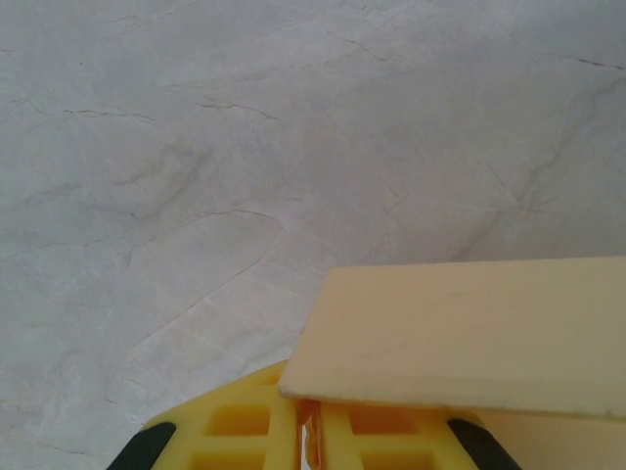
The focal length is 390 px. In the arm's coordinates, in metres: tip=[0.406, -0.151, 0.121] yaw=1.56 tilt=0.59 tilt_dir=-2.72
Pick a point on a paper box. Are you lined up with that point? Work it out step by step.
Paper box: pixel (470, 332)
Spot straight below the gripper: (364, 320)
Error right in the image ~ 0.034 m
Error up in the image ~ 0.015 m (measured in the arm's xy plane; from this camera angle, the point appears below the landing spot)
Image right, in the arm's axes = (cos(yaw), sin(yaw)) = (cos(1.56), sin(1.56)) = (0.011, 1.000)
Image up, in the arm's axes = (-sin(yaw), cos(yaw)) = (-1.000, 0.011)
Move = error right * image right + error up * image up = 0.034 * (0.011, 1.000) + 0.015 * (-1.000, 0.011) = (-0.015, 0.034) m
Target = tip + move = (0.406, -0.151) + (-0.015, 0.034) = (0.391, -0.117) m
Length of the move = sqrt((-0.015)**2 + 0.034**2) = 0.037 m
Lined up (within 0.02 m)? 0.037 >= 0.02, so no
